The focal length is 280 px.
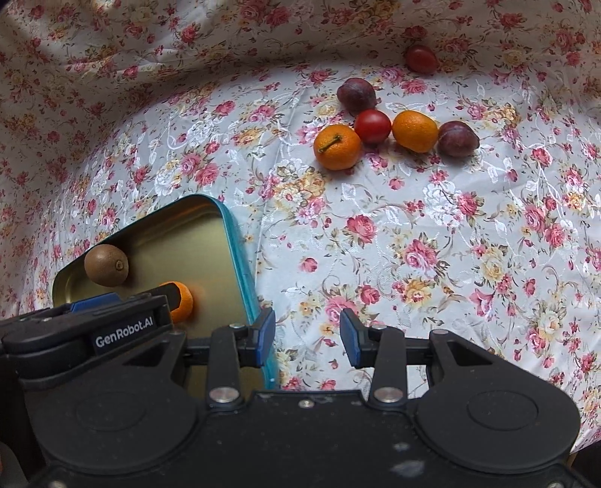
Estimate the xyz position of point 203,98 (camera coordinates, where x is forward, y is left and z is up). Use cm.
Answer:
(31.1, 13.7, 19.2)

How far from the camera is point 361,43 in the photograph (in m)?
0.266

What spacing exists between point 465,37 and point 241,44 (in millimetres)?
270

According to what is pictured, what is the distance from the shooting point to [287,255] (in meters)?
0.253

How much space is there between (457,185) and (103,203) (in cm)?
44.1

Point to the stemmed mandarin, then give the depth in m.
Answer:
(337, 147), 0.231 m

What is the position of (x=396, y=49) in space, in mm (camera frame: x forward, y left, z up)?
(264, -106, 237)

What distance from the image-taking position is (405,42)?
0.822 ft

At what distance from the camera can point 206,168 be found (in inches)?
11.28

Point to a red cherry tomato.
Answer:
[372,127]

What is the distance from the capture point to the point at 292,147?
10.72 inches

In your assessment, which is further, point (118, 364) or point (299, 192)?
point (299, 192)

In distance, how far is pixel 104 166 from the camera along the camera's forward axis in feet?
1.095

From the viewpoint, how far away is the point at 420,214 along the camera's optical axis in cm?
23.7

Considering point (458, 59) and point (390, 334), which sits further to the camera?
point (458, 59)

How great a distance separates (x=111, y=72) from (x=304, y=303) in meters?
0.408

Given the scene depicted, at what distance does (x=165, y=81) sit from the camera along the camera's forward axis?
0.321m

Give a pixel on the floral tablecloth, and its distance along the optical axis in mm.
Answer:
[432,263], 228 mm

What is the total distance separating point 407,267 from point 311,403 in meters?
0.196
